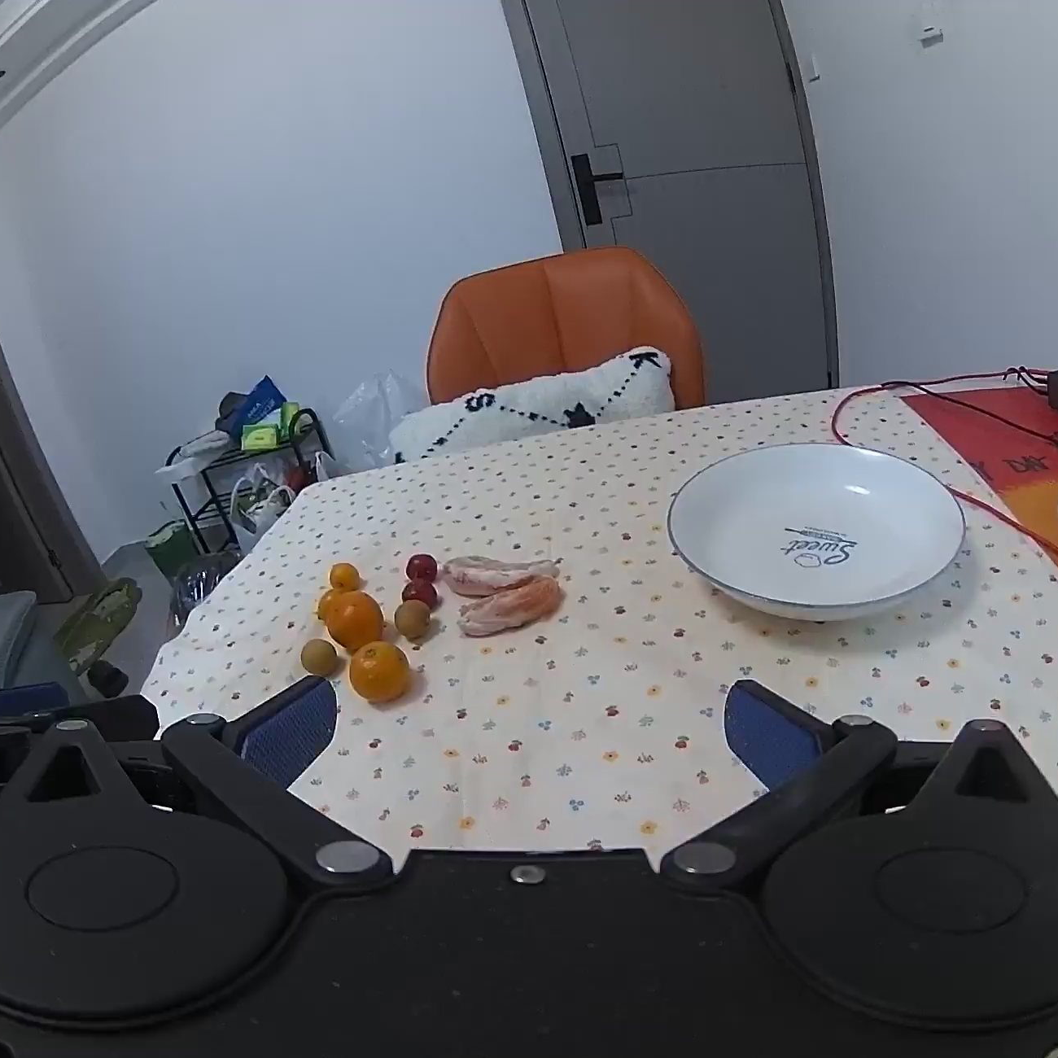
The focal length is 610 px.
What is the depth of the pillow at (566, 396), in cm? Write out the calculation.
True span ≈ 46.6 cm
Edges: (393, 428), (669, 377)
Span in the image = √((669 - 393)² + (428 - 377)²) = 281 px
Depth = focal length · true span / span in the image = 610 · 46.6 / 281 = 101.2 cm
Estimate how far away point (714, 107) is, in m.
1.490
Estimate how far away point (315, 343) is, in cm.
201.0
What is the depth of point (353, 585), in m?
0.485
